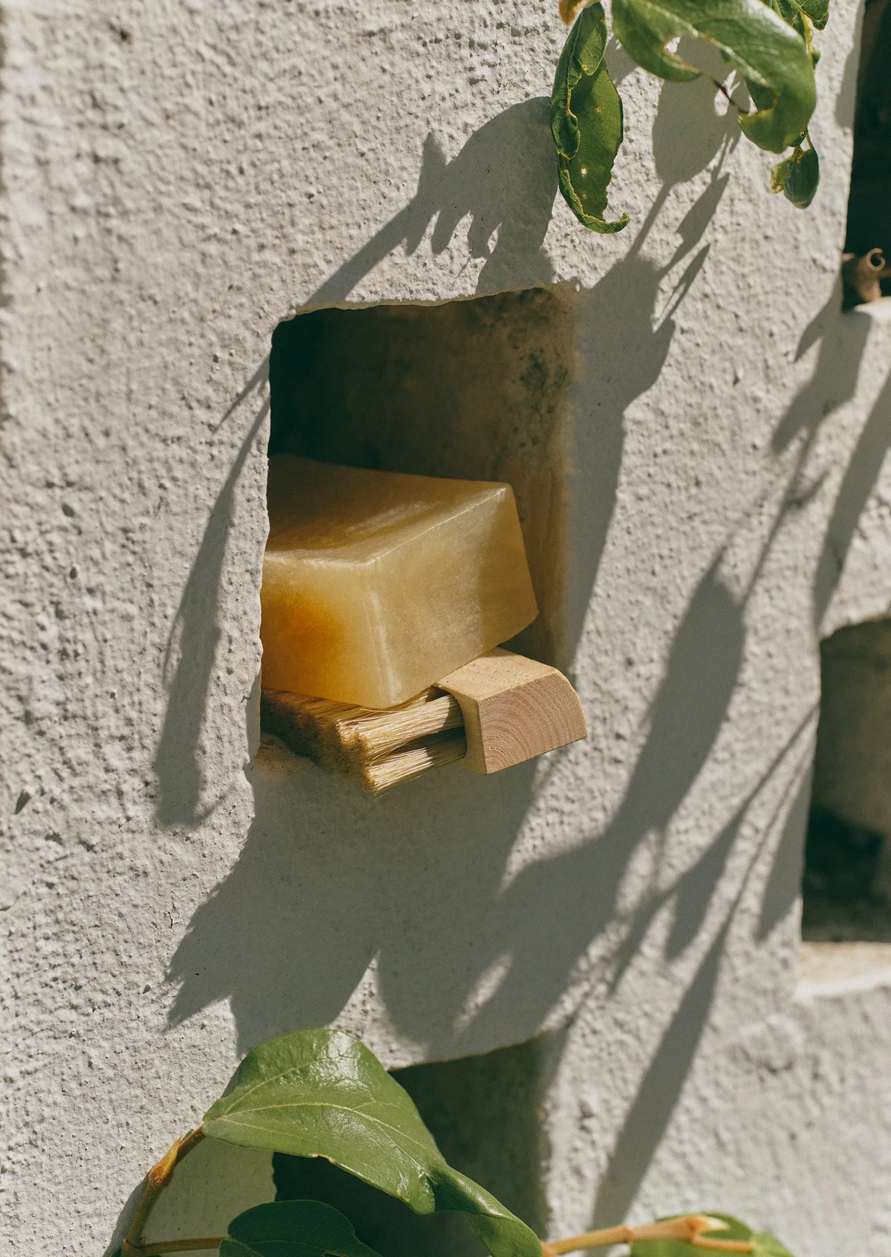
(1) For the log: distance between the wooden scrub brush @ <437, 724> and the brush wooden handle @ <512, 709>, in centimeters?
Solution: That's roughly 2.3 cm.
(2) Could you tell me the width of the brush wooden handle, in centimeters?
Solution: 4.5 cm, roughly.
(3) Determine whether the translucent glycerine soap block is wider than 3.3 cm.
Solution: Yes.
(4) What's the depth to the translucent glycerine soap block, in centimeters?
Solution: Estimated at 57.4 cm.
